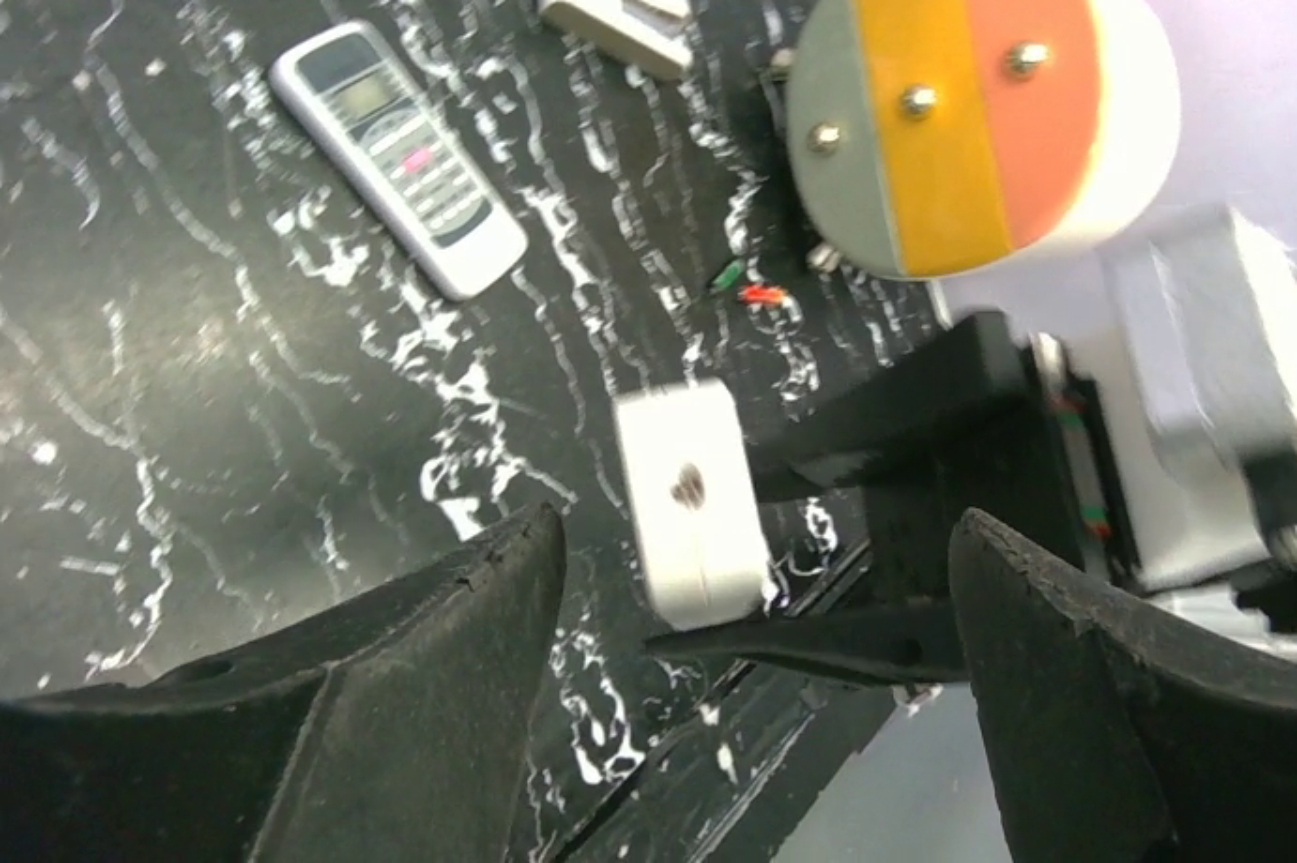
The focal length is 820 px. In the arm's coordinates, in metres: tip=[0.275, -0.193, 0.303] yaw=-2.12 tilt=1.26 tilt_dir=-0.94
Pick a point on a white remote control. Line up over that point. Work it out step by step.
White remote control: pixel (346, 89)
Going straight down, the gripper lands at: (232, 552)
Gap right in the image ~ 0.016 m
Gap up in the image ~ 0.214 m
Image right, in the arm's axes = (cos(yaw), sin(yaw)) = (cos(-2.12), sin(-2.12)) = (-0.522, -0.853)
Image up, in the arm's axes = (-sin(yaw), cos(yaw)) = (0.853, -0.522)
Move = gap right * image right + gap up * image up = 0.016 * (-0.522, -0.853) + 0.214 * (0.853, -0.522) = (0.174, -0.125) m
New position = tip + move = (0.275, -0.193) + (0.174, -0.125) = (0.449, -0.318) m
Distance to move = sqrt(0.174**2 + (-0.125)**2) = 0.214 m
Lined up before moving (within 0.02 m)? 0.214 >= 0.02, so no
